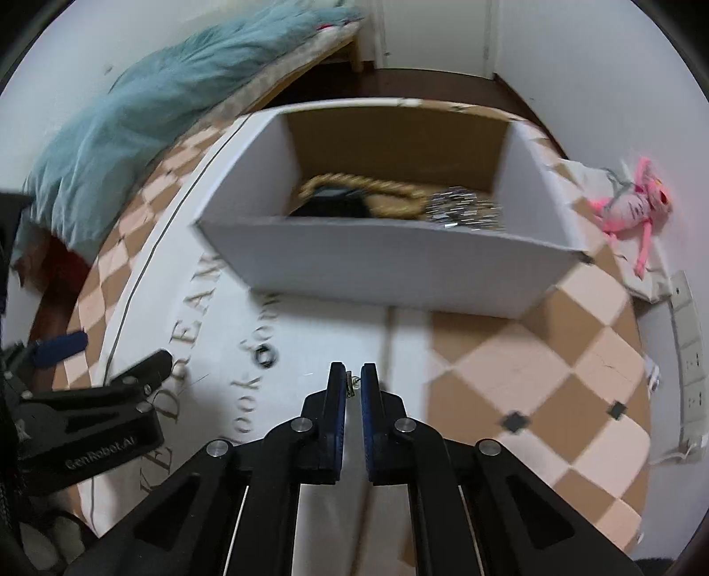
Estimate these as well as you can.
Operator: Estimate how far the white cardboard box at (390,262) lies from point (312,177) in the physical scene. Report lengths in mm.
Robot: Roughly 142 millimetres.
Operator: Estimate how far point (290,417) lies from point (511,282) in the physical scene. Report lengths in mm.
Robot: Roughly 129 millimetres.
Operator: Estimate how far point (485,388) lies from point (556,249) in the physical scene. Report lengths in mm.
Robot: Roughly 81 millimetres.
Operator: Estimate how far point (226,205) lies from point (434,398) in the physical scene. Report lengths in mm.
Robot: Roughly 151 millimetres.
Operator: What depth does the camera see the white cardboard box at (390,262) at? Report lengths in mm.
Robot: Approximately 116 millimetres.
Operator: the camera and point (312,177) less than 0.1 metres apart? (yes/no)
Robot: No
